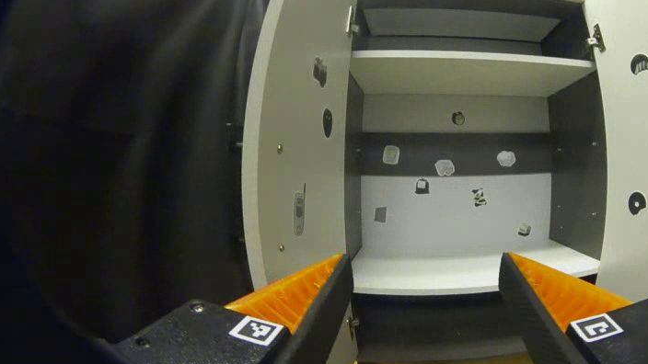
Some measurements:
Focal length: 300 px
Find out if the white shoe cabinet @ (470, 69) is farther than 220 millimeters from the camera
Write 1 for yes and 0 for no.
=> 1
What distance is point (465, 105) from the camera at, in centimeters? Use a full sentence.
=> From where the picture was taken, point (465, 105) is about 61.9 centimeters away.
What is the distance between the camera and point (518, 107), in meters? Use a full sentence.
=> The distance between the lens and point (518, 107) is 0.576 meters.
